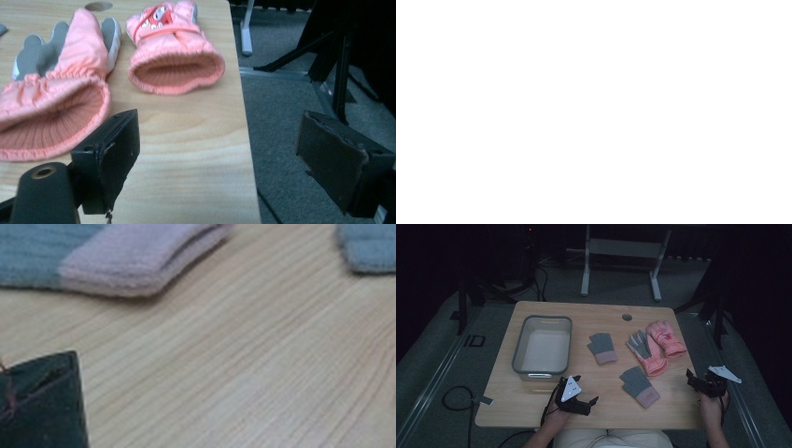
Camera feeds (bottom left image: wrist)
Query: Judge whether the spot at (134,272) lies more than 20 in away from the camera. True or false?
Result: false
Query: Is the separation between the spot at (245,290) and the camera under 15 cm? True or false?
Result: false
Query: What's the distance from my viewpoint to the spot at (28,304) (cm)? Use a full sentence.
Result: The estimated depth of the spot at (28,304) from the camera is 23.8 cm.
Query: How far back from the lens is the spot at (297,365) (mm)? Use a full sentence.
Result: The distance from the camera to the spot at (297,365) is 184 mm.
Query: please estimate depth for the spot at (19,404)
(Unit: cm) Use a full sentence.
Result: Measured from the camera, the spot at (19,404) is 7.6 cm away.
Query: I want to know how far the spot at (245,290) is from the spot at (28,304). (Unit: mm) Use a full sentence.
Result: From the spot at (245,290) to the spot at (28,304) it is 98 mm.
